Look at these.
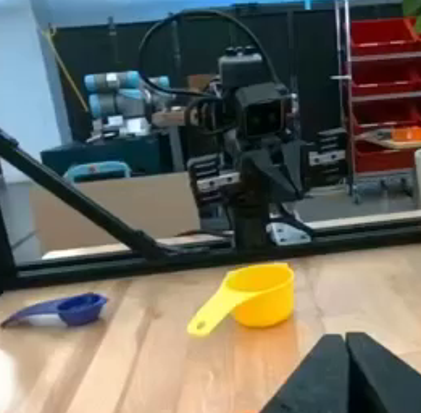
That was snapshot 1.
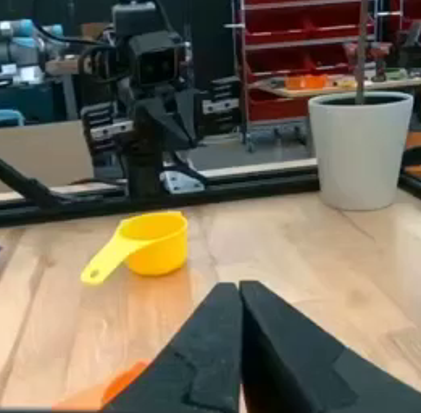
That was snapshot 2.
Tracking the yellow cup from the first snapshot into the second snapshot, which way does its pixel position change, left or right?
left

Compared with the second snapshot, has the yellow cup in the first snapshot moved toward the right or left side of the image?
right

